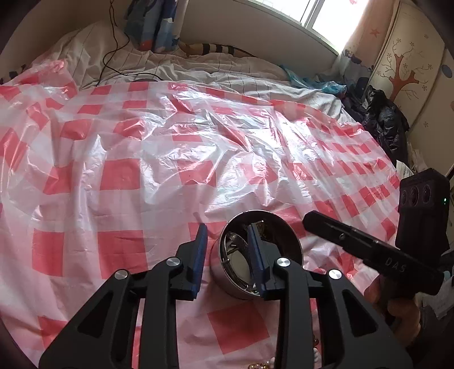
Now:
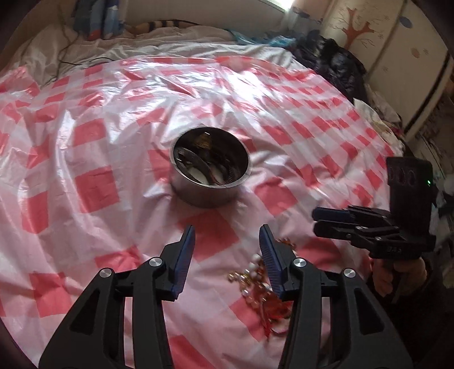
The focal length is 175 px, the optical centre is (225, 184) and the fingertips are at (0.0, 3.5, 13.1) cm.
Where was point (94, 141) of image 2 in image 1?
[125, 190]
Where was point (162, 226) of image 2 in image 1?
[194, 316]
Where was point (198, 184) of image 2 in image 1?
[240, 289]
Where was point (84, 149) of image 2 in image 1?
[112, 197]
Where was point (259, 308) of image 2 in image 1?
out of view
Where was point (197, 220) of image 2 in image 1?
[231, 312]
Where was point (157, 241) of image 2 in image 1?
[187, 331]
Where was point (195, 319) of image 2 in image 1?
out of view
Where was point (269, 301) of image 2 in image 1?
out of view
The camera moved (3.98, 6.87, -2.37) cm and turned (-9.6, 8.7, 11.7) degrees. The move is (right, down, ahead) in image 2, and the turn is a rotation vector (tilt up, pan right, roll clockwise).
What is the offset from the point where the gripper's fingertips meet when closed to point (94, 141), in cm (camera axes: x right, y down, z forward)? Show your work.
Match in image 1: (125, 190)
Lens distortion: too large to triangulate
Depth by eye ≈ 19.8 cm
Right of the camera ≈ -19.3 cm
Down from the camera ≈ -6.4 cm
From the fingertips = (right, down, depth) - fingertips = (-19.3, -6.4, 19.8) - (0.0, 3.5, 13.1) = (-19.3, -9.9, 6.7) cm
Would closing now pinch that exact spot? no
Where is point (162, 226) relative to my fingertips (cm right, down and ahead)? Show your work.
Match in image 1: (194, 316)
Lens distortion: too large to triangulate
Depth by eye ≈ 17.9 cm
Right of the camera ≈ -6.9 cm
Down from the camera ≈ 4.6 cm
From the fingertips = (right, down, depth) - fingertips = (-6.9, 4.6, 17.9) - (0.0, 3.5, 13.1) = (-6.9, 1.1, 4.8) cm
Would closing now pinch that exact spot? no
